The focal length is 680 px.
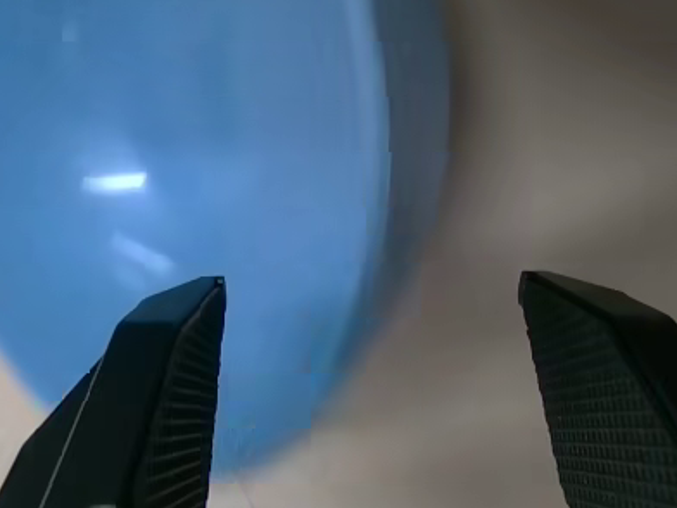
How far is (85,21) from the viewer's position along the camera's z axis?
166 millimetres

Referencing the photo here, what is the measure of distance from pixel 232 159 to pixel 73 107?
0.05m

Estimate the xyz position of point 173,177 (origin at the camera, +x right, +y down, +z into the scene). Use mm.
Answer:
(-43, -20, 176)

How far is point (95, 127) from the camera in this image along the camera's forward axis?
0.18 meters

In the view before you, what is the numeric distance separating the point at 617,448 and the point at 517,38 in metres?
0.07

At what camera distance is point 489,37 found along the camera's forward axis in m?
0.12

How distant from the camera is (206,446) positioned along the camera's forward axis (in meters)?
0.09

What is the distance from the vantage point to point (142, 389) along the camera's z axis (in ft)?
0.22

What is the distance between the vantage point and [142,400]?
6.7 centimetres

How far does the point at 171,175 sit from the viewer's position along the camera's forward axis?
0.577 ft

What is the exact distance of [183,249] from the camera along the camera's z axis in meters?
0.18

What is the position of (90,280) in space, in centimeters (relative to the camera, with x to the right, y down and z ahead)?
(-6.7, 0.7, 18.3)

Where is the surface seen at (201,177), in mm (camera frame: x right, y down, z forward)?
(-35, -19, 171)

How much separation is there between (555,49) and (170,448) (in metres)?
0.09

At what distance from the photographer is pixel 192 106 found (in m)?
0.17

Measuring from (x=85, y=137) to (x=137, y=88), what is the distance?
0.070 ft

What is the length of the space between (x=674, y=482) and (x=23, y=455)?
62 mm
